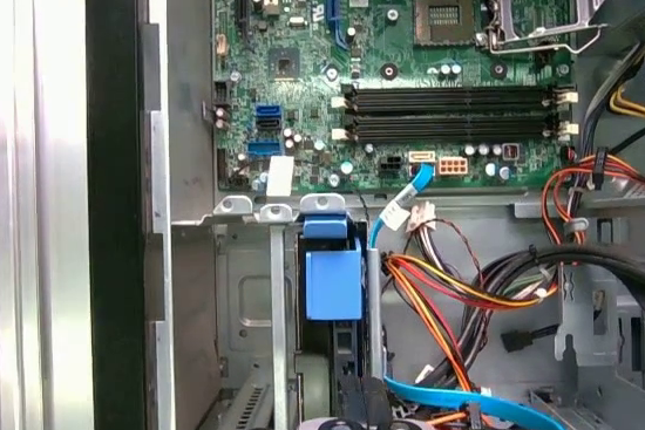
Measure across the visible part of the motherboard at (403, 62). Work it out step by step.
True size ≈ 24.6 cm
Edge pixels: (214, 62), (571, 62)
Size in the image = 571 − 214 = 357 px
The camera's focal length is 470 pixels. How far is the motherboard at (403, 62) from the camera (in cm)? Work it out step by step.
Distance from the camera = focal length × true size ÷ size in the image = 470 × 24.6 ÷ 357 = 32.4 cm
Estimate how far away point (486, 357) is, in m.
0.33
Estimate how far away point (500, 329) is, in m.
0.33
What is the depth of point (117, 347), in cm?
16.2
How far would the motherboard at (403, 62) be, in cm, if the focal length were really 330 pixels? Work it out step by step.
Distance from the camera = focal length × true size ÷ size in the image = 330 × 24.6 ÷ 357 = 22.7 cm
